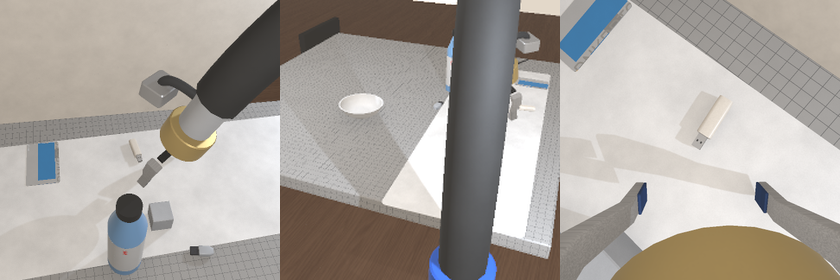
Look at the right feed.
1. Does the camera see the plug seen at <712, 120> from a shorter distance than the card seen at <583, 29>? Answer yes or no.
Yes.
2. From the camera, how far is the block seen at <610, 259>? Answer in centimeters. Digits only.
12.1
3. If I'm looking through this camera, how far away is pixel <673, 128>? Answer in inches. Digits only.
6.2
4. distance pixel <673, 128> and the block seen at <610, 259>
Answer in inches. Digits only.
4.2
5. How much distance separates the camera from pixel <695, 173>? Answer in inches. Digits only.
6.0
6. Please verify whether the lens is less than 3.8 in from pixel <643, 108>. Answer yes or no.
No.
